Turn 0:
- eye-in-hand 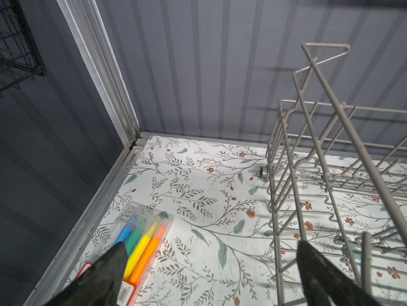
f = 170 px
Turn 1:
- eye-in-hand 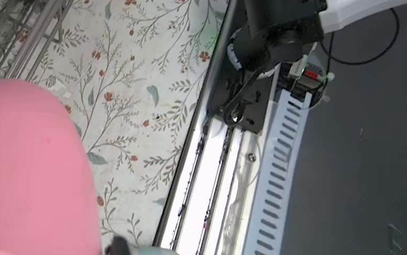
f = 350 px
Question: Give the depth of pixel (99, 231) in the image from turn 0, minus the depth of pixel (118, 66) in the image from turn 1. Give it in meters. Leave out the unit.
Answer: -0.132

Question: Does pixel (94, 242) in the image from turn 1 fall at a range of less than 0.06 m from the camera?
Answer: No

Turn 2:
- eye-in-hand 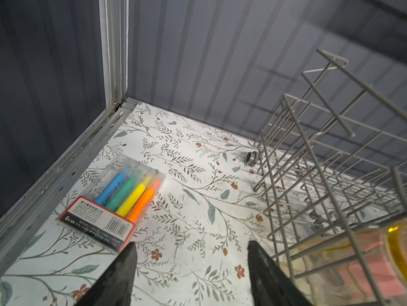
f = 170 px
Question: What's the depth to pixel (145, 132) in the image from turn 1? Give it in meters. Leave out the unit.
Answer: 0.445

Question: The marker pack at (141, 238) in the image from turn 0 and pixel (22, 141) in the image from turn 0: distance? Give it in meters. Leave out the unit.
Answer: 0.229

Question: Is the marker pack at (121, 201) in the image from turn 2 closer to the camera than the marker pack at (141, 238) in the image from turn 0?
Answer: Yes

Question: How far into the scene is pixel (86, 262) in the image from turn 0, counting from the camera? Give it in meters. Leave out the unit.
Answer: 0.274

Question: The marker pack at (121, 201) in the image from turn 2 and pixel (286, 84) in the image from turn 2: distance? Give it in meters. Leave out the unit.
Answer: 0.448

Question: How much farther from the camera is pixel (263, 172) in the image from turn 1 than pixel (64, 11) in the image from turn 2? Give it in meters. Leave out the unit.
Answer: 0.232

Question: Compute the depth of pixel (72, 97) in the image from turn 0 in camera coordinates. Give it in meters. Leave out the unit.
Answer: 0.346

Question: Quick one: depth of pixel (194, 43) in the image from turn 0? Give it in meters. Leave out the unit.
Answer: 0.346

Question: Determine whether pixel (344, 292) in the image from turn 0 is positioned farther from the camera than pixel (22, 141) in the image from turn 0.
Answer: No

